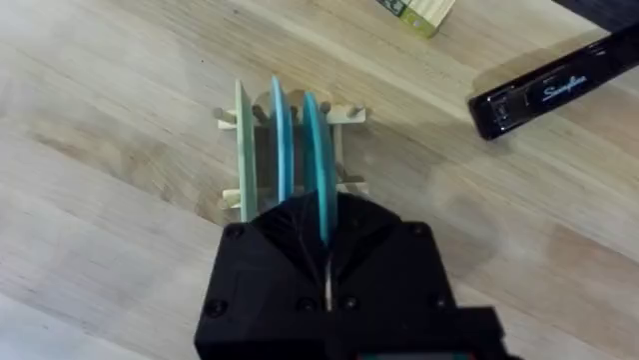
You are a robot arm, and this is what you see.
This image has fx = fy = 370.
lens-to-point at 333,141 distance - 32.5cm
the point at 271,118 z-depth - 31.6cm
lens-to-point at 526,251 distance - 34.5cm
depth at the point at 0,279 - 32.1cm
